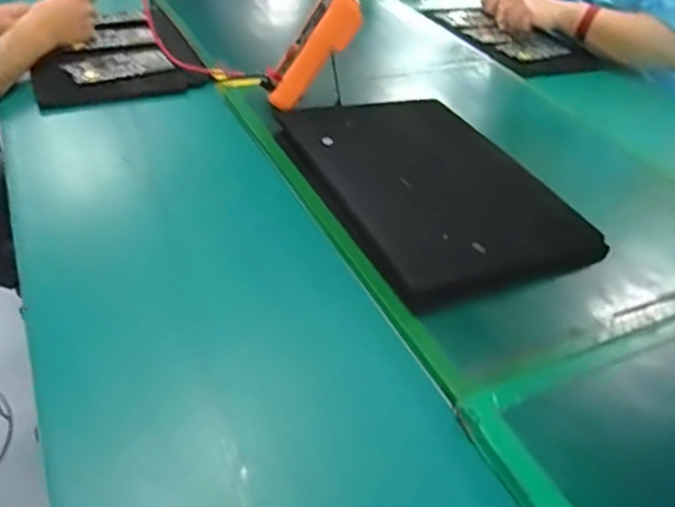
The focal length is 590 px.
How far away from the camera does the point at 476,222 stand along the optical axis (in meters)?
0.590

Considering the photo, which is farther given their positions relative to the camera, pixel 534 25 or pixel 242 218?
pixel 534 25

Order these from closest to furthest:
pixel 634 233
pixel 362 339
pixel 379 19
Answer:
pixel 362 339 < pixel 634 233 < pixel 379 19

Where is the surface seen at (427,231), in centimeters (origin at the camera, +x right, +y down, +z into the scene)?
(8.9, -2.2, 58.0)

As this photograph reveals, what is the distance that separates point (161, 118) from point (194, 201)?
0.131 metres

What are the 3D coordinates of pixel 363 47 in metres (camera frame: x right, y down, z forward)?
(0.059, -0.461, 1.309)

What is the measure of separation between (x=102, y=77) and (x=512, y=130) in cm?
89.3

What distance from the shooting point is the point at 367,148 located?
696 mm

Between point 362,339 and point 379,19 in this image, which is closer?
point 362,339

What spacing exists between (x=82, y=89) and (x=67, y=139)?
128mm

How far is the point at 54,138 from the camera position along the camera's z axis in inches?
28.38

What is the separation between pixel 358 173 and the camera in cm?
65.4

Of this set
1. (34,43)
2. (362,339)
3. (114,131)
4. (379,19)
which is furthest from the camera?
(379,19)

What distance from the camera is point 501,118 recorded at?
4.394 feet

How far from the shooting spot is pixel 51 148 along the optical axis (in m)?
0.717

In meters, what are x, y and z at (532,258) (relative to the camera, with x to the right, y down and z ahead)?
(0.186, 0.005, 0.559)

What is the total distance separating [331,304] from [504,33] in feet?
2.233

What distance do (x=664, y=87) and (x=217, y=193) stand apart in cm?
86.9

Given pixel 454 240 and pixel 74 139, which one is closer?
pixel 454 240

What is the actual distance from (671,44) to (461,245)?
2.354 ft

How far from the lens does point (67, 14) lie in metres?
0.857

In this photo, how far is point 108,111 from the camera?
76.8cm

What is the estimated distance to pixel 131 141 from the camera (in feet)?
2.438
